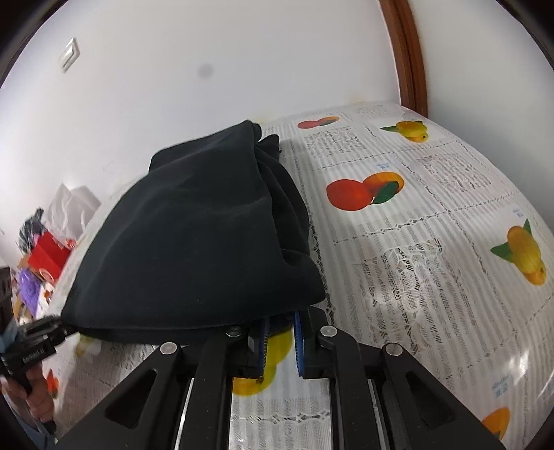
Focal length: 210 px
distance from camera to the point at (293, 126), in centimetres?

approx. 37.7 cm

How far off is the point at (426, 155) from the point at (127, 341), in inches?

approx. 14.8 in

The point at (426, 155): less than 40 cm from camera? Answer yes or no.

yes

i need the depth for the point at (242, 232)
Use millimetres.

approx. 108 mm

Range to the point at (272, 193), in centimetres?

approx. 14.2 cm

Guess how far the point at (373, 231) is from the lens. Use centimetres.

approx. 16.1 cm

